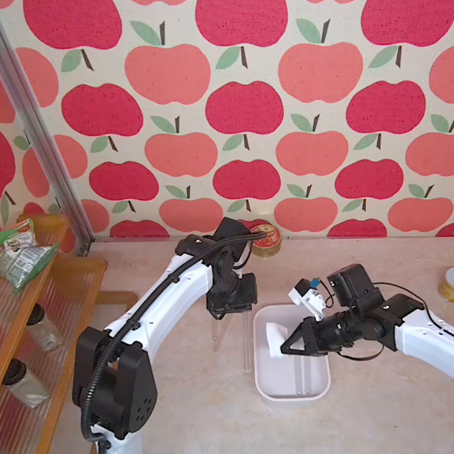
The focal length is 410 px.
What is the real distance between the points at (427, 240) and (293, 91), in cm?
60.4
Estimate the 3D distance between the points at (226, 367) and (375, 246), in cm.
58.4
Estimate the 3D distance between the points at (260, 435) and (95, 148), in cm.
80.3
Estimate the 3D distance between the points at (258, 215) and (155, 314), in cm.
72.2
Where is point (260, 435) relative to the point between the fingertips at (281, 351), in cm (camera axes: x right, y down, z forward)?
-4.1, 19.2, 6.3
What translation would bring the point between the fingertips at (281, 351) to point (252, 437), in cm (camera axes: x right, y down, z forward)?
-5.7, 19.4, 6.0
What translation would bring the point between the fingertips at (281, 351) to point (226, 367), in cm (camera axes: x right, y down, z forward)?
-12.1, 6.8, 16.0
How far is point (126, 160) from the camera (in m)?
1.075
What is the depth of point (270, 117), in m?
0.985
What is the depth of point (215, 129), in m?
1.009
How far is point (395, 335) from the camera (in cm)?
60.7
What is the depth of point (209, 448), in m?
0.848
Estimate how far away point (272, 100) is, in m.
0.955
